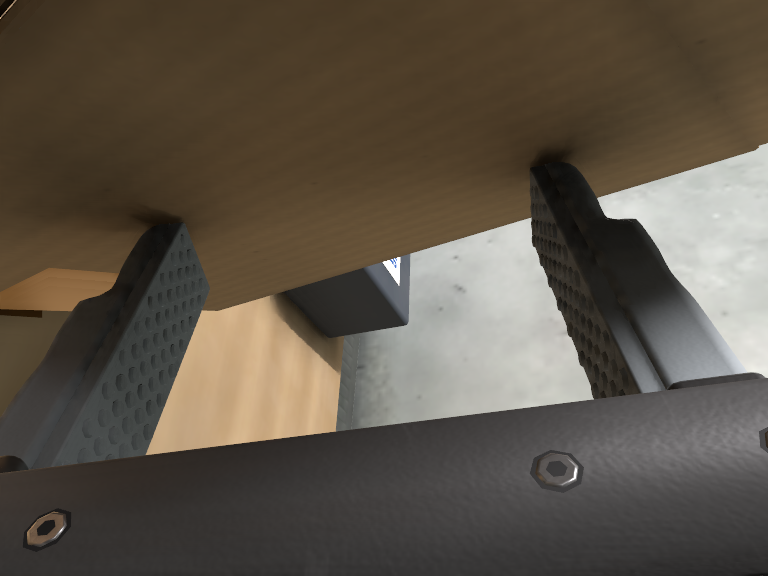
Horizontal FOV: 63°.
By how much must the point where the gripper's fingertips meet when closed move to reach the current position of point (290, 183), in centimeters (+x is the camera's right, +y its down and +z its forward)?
(-1.4, -0.9, -1.7)

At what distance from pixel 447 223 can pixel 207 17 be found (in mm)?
115

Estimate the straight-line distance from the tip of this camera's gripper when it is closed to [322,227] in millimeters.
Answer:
22

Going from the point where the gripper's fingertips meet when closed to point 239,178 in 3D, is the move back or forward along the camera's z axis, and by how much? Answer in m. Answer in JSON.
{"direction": "back", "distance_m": 0.024}

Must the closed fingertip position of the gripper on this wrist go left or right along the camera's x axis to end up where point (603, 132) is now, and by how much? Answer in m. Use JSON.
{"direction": "right", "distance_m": 0.050}

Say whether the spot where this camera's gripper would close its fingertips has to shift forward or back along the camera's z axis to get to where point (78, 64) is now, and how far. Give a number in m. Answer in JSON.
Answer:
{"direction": "back", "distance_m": 0.070}

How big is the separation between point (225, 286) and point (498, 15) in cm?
16.8

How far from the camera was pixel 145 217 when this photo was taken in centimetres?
14.5

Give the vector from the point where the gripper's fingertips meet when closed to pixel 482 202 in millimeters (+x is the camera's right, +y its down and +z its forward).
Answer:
(32, -9, 15)

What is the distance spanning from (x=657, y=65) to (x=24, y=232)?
5.33 inches

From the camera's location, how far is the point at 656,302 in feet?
0.312

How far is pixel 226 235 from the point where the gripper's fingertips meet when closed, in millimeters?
39

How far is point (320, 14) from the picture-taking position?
0.257 feet

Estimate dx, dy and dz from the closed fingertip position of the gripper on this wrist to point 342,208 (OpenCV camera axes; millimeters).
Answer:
(-5, -6, 4)

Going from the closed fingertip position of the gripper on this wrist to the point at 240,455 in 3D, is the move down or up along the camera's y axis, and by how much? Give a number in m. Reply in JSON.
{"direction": "down", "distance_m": 0.032}

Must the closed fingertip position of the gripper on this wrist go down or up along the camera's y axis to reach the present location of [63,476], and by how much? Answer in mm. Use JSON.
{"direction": "down", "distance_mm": 34}

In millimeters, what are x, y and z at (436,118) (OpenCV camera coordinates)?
(9, -30, 112)

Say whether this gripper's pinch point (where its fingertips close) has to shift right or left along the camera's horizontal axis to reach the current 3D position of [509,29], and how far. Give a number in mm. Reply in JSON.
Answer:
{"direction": "right", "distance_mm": 23}

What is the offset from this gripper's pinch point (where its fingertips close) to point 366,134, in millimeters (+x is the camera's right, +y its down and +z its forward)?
(2, -14, -37)

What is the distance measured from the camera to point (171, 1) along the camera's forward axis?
0.072 meters
